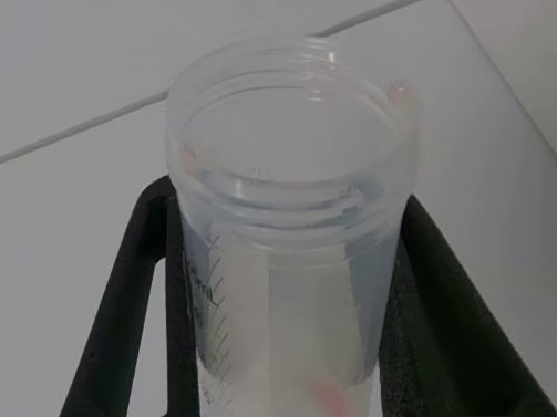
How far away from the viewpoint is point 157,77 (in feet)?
1.301

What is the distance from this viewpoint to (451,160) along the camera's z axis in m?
0.370

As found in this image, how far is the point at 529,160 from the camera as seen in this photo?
0.364 meters

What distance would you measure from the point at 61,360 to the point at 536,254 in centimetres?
23.1

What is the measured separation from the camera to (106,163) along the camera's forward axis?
375 mm

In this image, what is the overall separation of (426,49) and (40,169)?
21.8cm

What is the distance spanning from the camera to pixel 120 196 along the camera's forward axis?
366 millimetres

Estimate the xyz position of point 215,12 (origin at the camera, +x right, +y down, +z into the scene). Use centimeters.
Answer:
(-3.7, -11.3, 41.2)

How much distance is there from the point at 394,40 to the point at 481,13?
0.046 m

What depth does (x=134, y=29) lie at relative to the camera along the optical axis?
0.412m

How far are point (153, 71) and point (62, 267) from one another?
12.2cm

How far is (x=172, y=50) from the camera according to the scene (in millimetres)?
403

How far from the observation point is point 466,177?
366 millimetres

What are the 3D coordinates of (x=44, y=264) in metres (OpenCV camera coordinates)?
(-0.118, 0.029, 0.353)

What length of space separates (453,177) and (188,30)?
16.9 centimetres

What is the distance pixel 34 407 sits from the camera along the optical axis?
12.78 inches

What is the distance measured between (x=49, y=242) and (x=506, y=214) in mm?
228

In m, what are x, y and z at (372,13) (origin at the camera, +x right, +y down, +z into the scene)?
(0.052, -0.108, 0.405)
